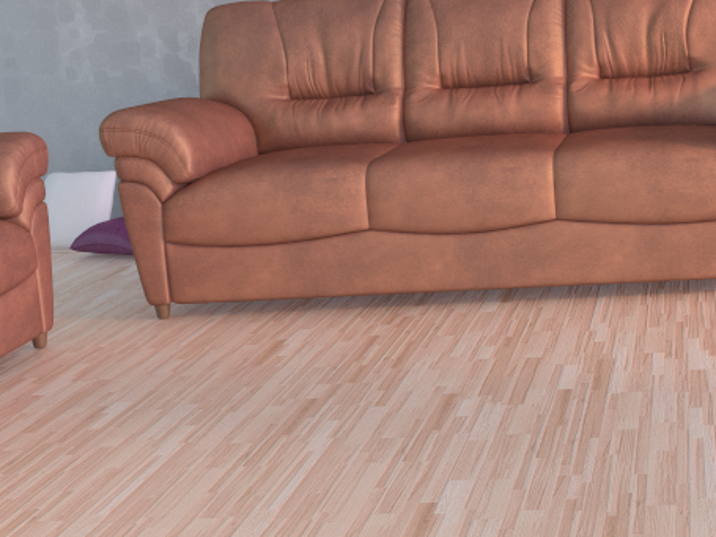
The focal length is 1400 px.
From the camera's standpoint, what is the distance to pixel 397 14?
4.82 m

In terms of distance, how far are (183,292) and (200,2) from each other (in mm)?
2017

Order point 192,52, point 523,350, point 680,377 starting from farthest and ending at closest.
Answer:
point 192,52
point 523,350
point 680,377

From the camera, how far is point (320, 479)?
2752 mm

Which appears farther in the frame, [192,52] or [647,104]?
[192,52]

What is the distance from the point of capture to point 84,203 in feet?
19.5

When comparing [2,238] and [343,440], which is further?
[2,238]

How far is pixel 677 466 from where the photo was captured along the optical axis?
260cm

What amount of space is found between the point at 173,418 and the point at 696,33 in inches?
89.0

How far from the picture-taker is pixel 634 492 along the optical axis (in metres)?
2.50

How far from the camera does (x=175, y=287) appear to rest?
4348mm

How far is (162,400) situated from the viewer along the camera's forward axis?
3.45 meters

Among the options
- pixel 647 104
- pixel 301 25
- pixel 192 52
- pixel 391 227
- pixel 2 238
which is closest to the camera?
pixel 2 238

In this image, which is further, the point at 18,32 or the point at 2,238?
the point at 18,32

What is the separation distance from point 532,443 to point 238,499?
0.60 metres

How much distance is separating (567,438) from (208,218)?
1.74 metres

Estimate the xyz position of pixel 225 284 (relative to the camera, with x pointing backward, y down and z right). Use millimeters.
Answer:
(-4306, 46, -397)

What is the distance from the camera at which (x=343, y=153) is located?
4.41 metres

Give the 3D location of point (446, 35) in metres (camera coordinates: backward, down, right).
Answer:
(-4.72, -0.79, 0.30)

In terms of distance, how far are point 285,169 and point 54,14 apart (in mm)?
2316

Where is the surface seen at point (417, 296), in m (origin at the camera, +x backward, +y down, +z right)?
(-4.37, 0.09, 0.19)

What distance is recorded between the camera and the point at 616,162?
13.0 feet

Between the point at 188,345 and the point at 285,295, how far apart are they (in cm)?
39
